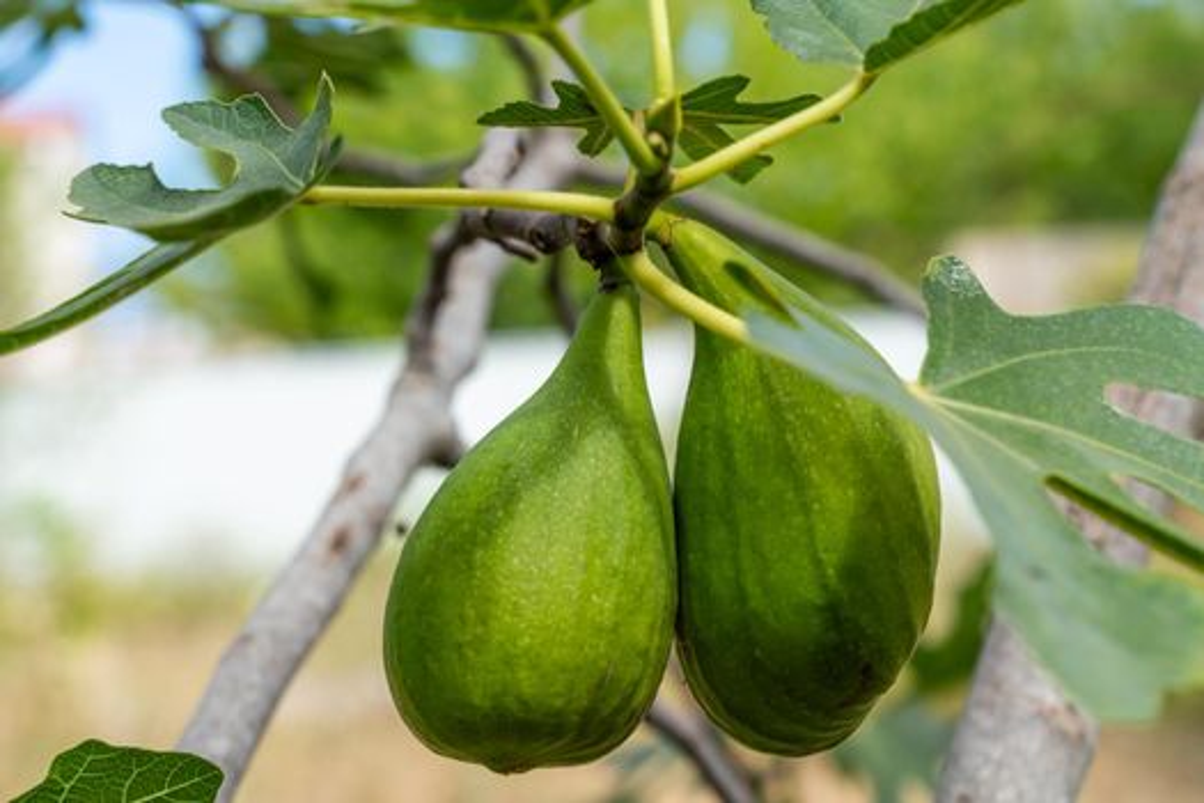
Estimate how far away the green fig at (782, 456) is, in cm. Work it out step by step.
Opposite edges: (742, 248), (769, 754)
Physical size ≈ 7.7 cm
Size in the image = sqrt((769 - 742)^2 + (754 - 248)^2) = 507 px
Focal length ≈ 2830 px
Distance = focal length * physical size / size in the image = 2830 * 7.7 / 507 = 43.0 cm
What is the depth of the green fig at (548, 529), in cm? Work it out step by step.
Opposite edges: (596, 292), (596, 760)
Physical size ≈ 7.1 cm
Size in the image = 760 - 292 = 468 px
Distance = focal length * physical size / size in the image = 2830 * 7.1 / 468 = 42.9 cm
